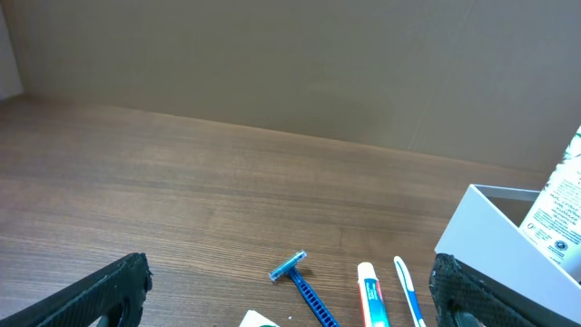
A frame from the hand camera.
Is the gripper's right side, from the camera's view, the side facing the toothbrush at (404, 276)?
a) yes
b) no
a) yes

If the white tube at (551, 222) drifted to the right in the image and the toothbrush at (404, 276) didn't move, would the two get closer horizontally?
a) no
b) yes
a) no

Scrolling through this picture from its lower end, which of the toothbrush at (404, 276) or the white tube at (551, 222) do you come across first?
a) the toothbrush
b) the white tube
a) the toothbrush

